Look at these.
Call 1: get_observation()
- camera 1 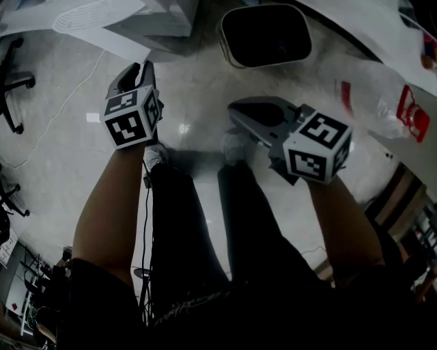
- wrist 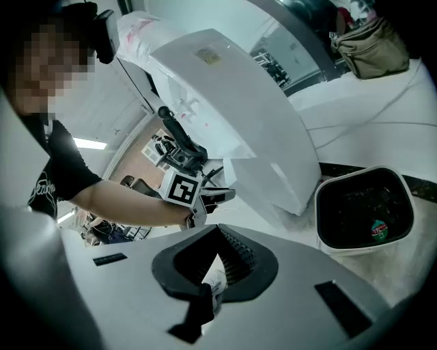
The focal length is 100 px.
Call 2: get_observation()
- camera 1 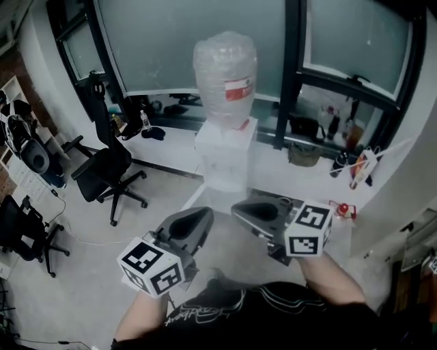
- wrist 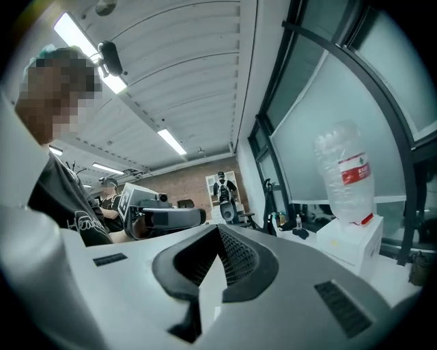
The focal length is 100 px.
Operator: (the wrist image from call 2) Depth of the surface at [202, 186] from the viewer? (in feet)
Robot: 12.0 feet
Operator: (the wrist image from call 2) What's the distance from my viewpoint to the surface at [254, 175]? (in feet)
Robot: 8.8 feet
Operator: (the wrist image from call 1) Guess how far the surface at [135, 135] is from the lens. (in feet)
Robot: 9.3 feet
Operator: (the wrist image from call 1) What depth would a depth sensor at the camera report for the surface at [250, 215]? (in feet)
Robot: 2.2 feet
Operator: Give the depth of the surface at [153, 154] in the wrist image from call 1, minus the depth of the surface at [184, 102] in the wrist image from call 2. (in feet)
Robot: 4.6 feet
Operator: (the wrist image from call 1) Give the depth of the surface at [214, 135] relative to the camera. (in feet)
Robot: 1.5 feet
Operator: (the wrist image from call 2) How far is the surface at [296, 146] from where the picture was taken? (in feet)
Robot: 3.9 feet
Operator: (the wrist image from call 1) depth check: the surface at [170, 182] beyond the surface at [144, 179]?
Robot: Nope
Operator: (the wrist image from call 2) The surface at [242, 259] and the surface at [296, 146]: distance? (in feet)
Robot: 5.2 feet
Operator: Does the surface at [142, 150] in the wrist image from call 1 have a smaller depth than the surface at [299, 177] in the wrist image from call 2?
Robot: Nope
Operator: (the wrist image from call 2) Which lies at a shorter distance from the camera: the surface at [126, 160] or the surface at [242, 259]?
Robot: The surface at [242, 259]
